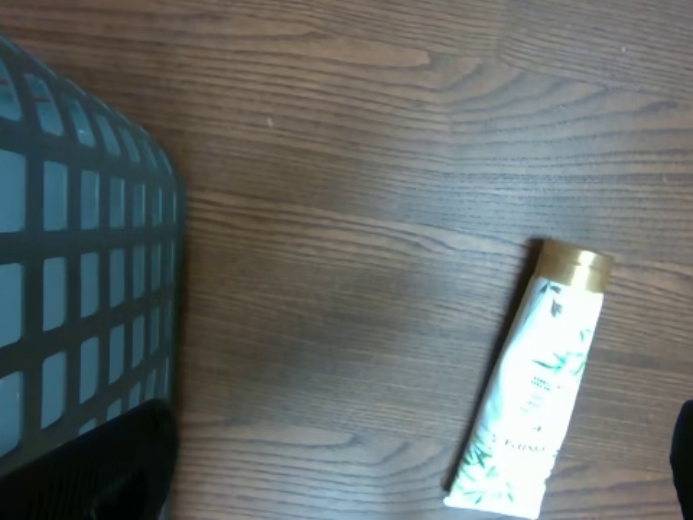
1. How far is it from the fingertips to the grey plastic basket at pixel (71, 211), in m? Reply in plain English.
0.167m, roughly.
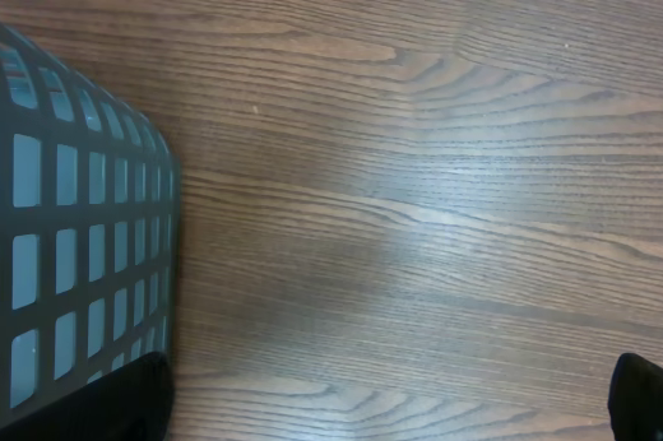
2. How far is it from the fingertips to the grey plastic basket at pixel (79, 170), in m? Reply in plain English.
0.167m, roughly.
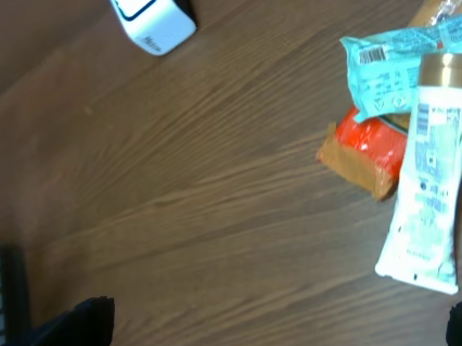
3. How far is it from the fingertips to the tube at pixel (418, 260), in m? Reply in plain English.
0.267m, roughly.
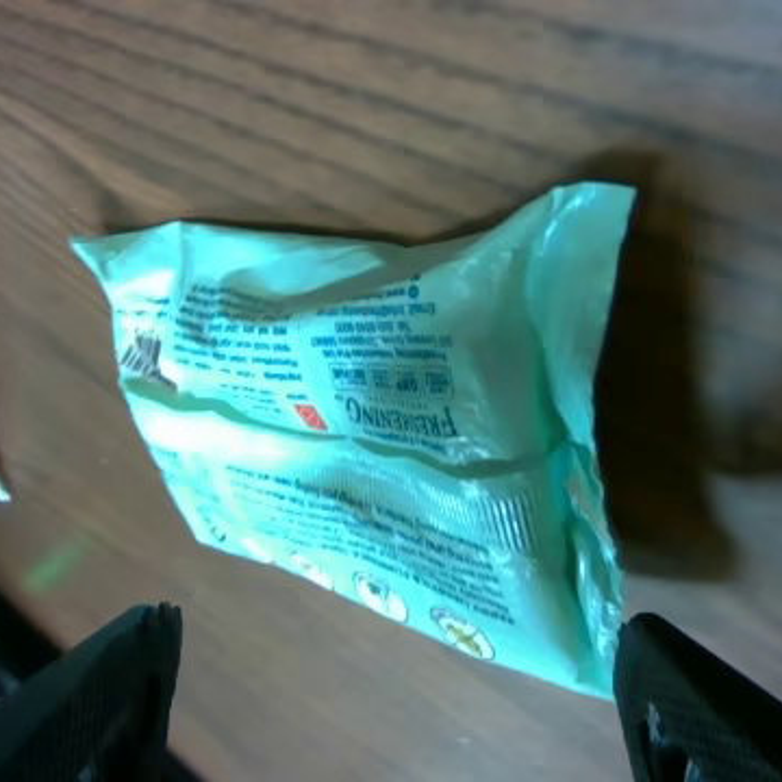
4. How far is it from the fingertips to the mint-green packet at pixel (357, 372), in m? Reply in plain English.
0.040m, roughly.
